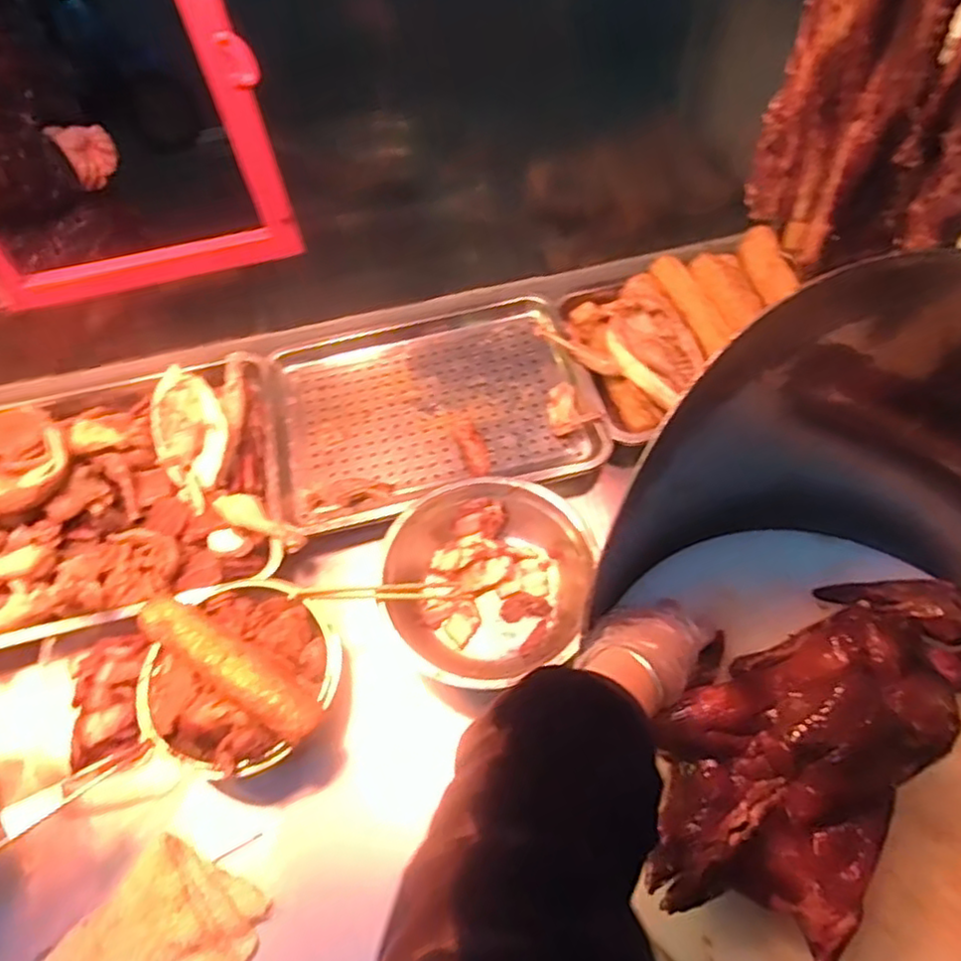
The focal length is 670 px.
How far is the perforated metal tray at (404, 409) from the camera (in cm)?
84.1
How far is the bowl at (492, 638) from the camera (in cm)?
70.3
